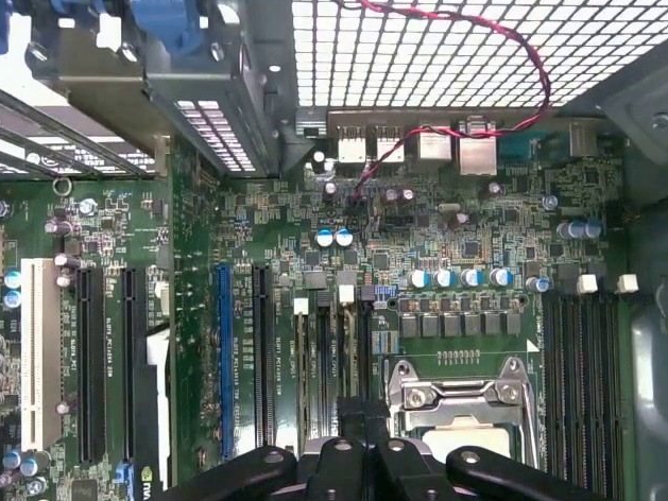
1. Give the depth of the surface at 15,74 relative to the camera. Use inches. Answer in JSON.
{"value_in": 4.0}
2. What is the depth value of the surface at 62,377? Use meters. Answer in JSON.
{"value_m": 0.197}
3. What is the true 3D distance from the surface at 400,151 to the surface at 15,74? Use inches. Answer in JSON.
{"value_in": 5.7}
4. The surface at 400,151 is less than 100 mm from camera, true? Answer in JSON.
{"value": false}
